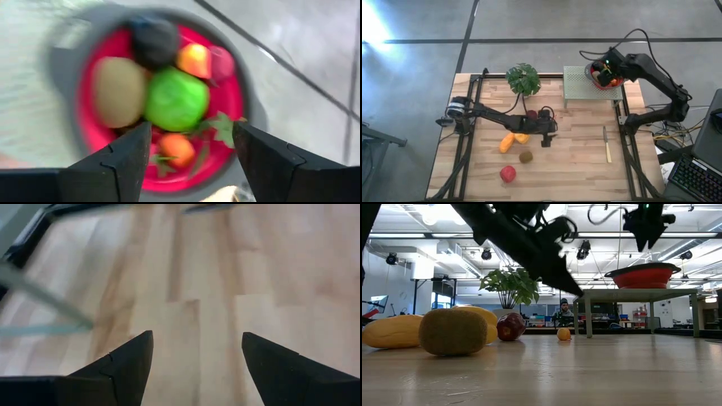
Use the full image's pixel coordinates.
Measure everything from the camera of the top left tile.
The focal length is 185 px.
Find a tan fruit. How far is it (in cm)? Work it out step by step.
Pixel: (120, 91)
Endpoints: (113, 128), (122, 57)
Span in the image = sqrt((122 - 113)^2 + (128 - 57)^2) = 72 px
Actual span: about 7.0 cm
Depth = focal length * actual span / span in the image = 185 * 7.0 / 72 = 18.0 cm
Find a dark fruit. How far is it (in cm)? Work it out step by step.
Pixel: (153, 39)
Endpoints: (148, 15), (163, 66)
Span in the image = sqrt((163 - 148)^2 + (66 - 15)^2) = 53 px
Actual span: about 4.9 cm
Depth = focal length * actual span / span in the image = 185 * 4.9 / 53 = 17.1 cm
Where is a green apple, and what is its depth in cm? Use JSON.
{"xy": [175, 99], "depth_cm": 18.7}
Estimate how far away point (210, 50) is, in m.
0.20
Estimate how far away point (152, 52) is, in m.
0.17
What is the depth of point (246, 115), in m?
0.22
